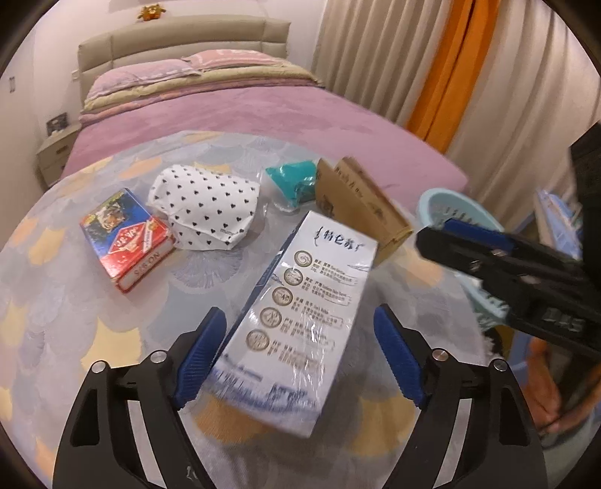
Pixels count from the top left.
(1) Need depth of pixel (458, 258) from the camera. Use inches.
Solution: 3.8
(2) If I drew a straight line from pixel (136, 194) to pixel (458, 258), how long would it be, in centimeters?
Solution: 26.6
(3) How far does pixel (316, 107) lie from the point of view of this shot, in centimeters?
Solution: 107.1
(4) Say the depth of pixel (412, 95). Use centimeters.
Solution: 138.0
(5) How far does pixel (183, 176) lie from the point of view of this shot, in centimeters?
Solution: 16.0
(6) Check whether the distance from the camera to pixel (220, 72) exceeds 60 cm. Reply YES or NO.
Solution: YES.
